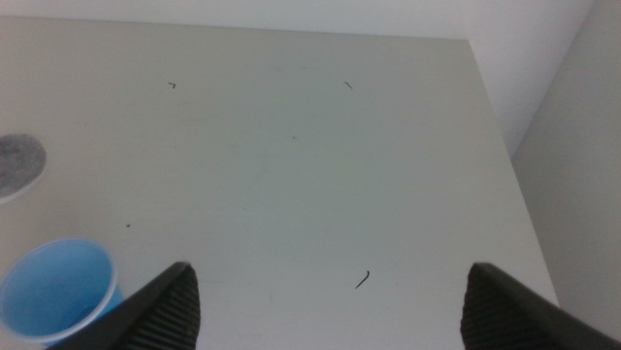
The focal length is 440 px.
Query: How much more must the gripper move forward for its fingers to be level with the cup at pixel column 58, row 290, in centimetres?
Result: Approximately 16.4 centimetres
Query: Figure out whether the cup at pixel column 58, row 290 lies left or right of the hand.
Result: Left
